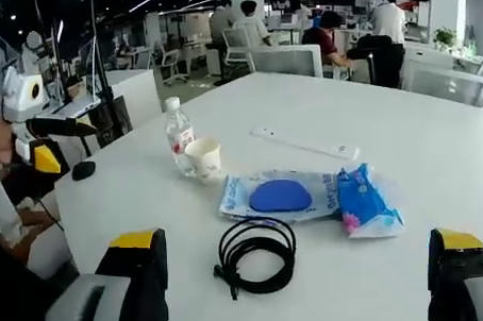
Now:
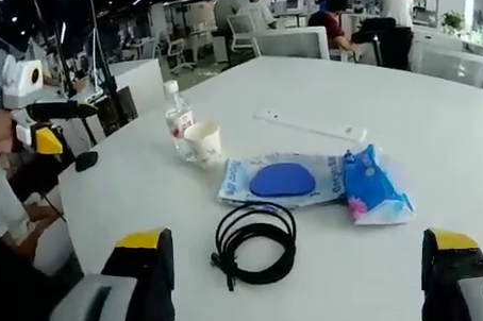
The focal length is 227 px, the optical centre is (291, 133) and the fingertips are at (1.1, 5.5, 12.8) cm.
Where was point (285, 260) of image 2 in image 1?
[286, 271]
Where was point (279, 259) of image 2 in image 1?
[279, 271]
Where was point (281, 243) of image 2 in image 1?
[280, 256]
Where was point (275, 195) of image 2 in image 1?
[273, 210]
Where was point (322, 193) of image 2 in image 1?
[318, 209]
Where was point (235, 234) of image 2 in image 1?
[237, 247]
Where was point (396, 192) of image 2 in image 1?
[387, 208]
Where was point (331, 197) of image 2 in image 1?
[326, 212]
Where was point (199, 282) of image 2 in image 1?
[202, 291]
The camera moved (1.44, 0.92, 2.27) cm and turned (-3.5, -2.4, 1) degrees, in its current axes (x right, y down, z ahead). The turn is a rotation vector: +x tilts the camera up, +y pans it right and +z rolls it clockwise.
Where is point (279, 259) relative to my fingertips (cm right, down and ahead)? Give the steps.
Same point in image 1: (279, 271)
Lens distortion: large, but it mostly cancels out here
Corrected for the turn = (279, 271) rotated by (3.5, 2.4, -1) degrees = (291, 253)
Shift in x = 291 - 279 = 12 px
Pixels from centre = 291 - 291 = 0 px
Depth = (focal length * move right - pixels from centre * move ahead) / shift = (227 * 1.44 - 0 * 2.27) / 12 = (326.88 - 0) / 12 = 326.88 / 12 = 27.2 cm
Right of the camera ≈ -1.7 cm
Down from the camera ≈ 17.1 cm
From the fingertips = (right, down, depth) - fingertips = (-1.7, 17.1, 27.2) - (1.1, 5.5, 12.8) = (-2.8, 11.6, 14.4) cm
Between the fingers? no
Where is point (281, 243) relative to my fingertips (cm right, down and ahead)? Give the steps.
Same point in image 1: (280, 256)
Lens distortion: large, but it mostly cancels out here
Corrected for the turn = (280, 256) rotated by (3.5, 2.4, -1) degrees = (292, 239)
Shift in x = 292 - 281 = 11 px
Pixels from centre = 292 - 291 = 1 px
Depth = (focal length * move right - pixels from centre * move ahead) / shift = (227 * 1.44 - 1 * 2.27) / 11 = (326.88 - 2.27) / 11 = 324.61 / 11 = 29.5 cm
Right of the camera ≈ -1.5 cm
Down from the camera ≈ 15.7 cm
From the fingertips = (right, down, depth) - fingertips = (-1.5, 15.7, 29.5) - (1.1, 5.5, 12.8) = (-2.6, 10.2, 16.7) cm
Between the fingers? no
